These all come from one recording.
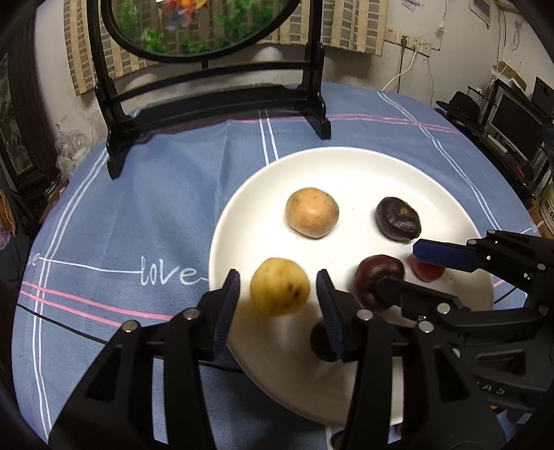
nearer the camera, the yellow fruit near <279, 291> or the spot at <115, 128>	The yellow fruit near <279, 291>
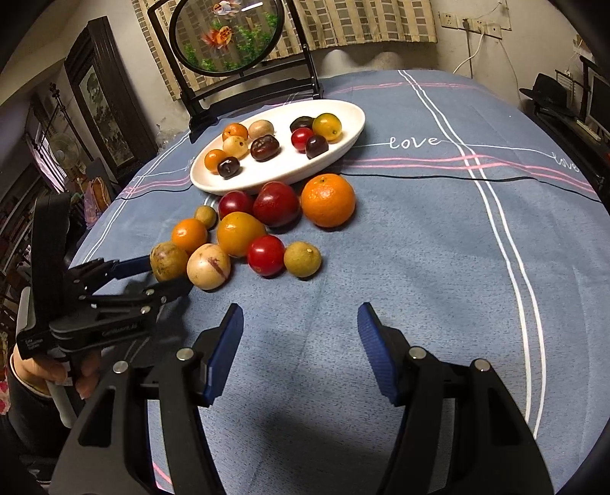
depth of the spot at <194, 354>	0.072m
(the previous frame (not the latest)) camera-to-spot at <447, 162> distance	0.264m
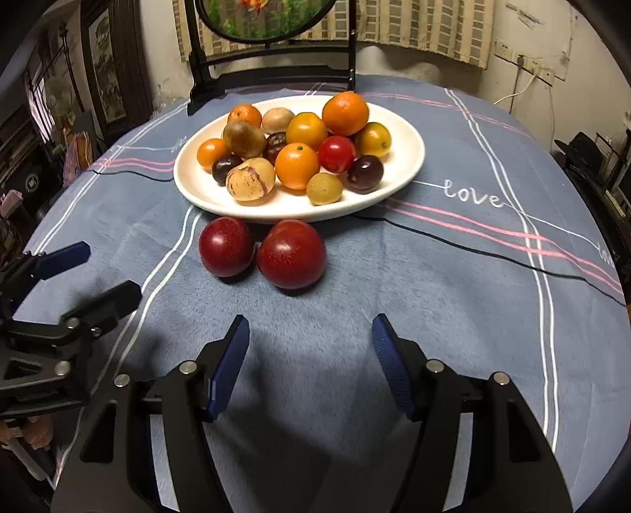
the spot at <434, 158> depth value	0.236m
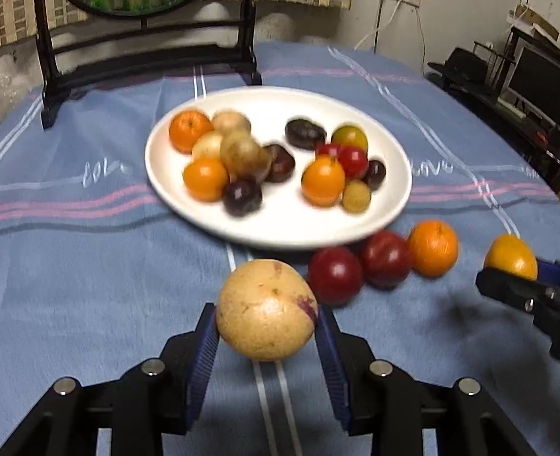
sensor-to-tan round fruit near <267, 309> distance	0.103m
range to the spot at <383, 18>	1.005m
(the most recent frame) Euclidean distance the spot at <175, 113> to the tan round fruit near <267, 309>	0.270m
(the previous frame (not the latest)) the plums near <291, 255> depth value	0.130m
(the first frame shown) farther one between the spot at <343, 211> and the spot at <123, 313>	The spot at <343, 211>
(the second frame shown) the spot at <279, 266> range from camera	0.174m
